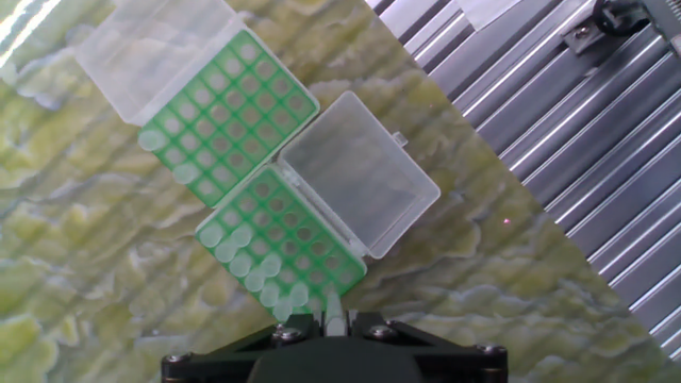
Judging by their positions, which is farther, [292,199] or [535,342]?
[535,342]

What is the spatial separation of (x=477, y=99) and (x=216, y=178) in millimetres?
292

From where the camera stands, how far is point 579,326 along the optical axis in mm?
553

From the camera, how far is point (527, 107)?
0.521 m

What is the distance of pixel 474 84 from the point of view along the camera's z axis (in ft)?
1.691

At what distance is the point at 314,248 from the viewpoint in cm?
39.8

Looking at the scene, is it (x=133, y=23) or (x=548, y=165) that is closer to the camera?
(x=133, y=23)

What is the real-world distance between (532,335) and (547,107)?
0.257 metres

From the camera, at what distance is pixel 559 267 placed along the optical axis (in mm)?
543

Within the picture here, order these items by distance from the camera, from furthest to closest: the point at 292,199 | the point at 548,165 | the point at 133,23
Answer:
the point at 548,165 > the point at 133,23 > the point at 292,199

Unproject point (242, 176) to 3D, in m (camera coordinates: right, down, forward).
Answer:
(-0.082, -0.009, 0.388)

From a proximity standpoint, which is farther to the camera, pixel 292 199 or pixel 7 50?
pixel 7 50

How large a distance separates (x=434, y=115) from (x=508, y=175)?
0.105m

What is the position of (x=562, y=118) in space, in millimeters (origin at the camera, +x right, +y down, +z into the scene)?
(237, -74, 523)

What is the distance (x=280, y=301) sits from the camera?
0.398 meters

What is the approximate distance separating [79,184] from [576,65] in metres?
0.547

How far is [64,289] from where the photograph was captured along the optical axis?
1.754 ft

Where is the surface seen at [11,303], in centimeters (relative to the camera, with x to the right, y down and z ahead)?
(-37.0, 13.0, 53.5)

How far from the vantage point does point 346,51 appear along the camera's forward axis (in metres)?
0.505

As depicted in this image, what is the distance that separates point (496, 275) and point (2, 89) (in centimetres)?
56.7

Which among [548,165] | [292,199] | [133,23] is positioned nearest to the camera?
[292,199]

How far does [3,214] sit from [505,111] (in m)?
0.555

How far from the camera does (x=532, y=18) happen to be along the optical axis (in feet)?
1.662
